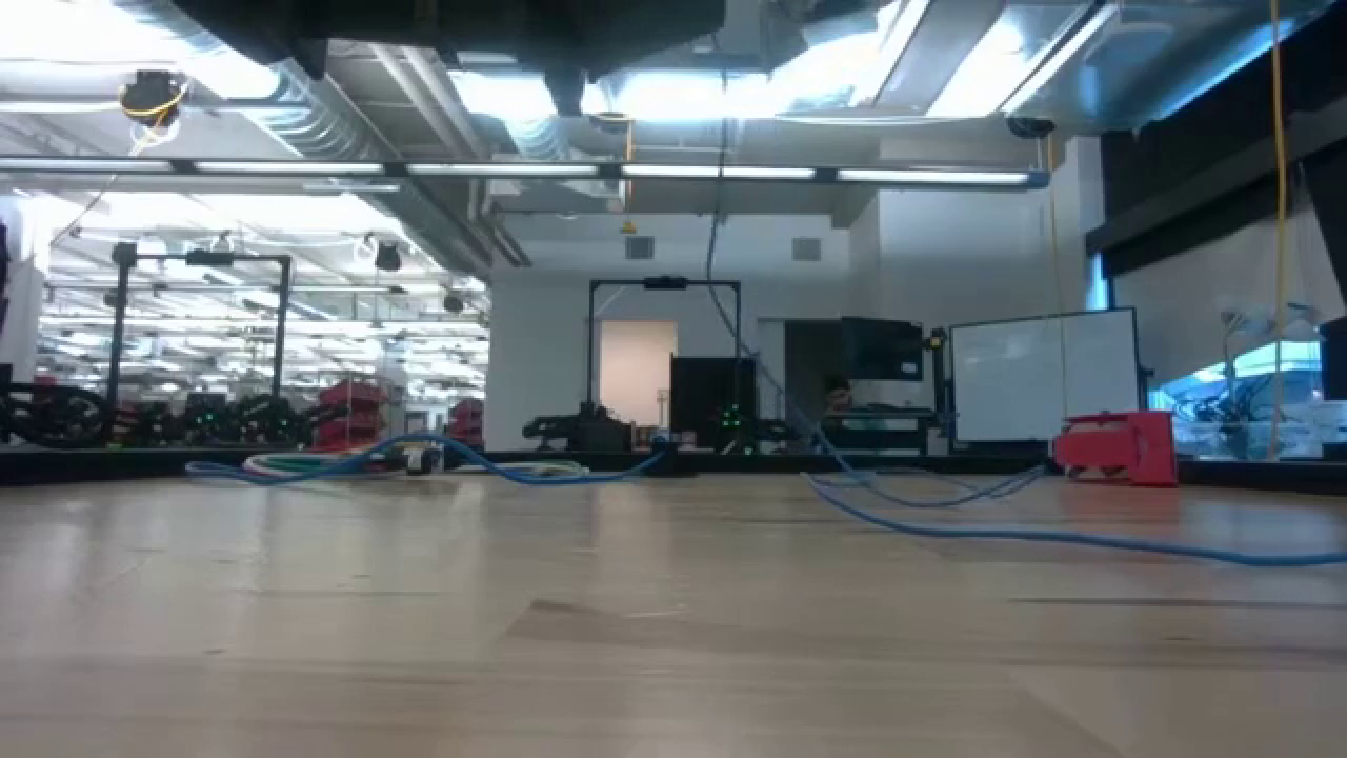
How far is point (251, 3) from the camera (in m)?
0.34
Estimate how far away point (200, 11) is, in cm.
33.2
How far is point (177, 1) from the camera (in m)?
0.33
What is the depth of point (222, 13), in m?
0.33
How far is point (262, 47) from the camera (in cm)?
36.2
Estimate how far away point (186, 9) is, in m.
0.33
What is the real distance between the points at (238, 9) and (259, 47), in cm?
2.7
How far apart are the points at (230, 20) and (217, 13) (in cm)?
0.6
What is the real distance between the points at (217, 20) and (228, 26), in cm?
0.5
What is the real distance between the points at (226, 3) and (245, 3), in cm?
0.8
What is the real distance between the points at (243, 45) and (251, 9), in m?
0.03
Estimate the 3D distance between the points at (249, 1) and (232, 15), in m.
0.01
